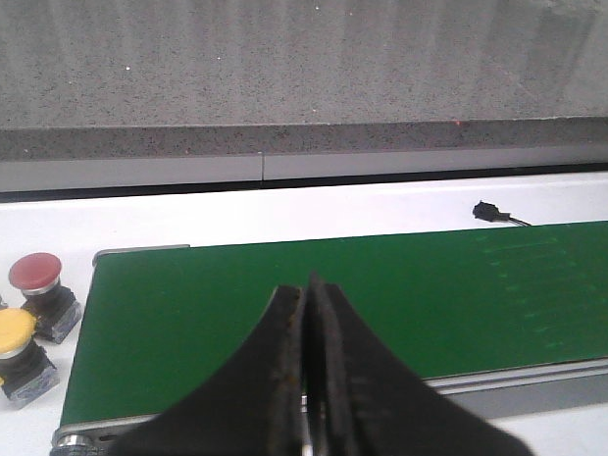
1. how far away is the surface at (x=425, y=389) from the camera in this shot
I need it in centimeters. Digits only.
7.1
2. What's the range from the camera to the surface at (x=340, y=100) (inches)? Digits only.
23.6
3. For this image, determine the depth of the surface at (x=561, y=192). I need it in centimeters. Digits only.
64.0
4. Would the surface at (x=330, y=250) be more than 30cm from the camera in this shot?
Yes
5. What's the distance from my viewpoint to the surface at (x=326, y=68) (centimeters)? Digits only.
66.9
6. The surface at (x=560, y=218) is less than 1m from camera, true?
Yes
